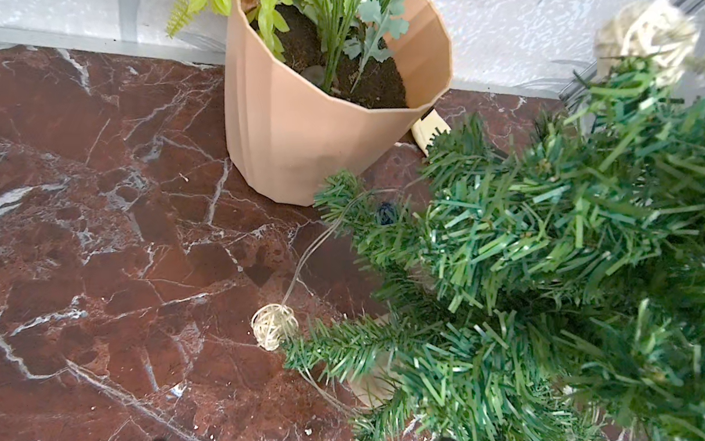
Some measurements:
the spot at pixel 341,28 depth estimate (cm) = 31.8
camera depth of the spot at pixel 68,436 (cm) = 26.8
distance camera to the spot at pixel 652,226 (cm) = 16.4
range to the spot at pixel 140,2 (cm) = 43.3
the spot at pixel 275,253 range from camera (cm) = 41.3
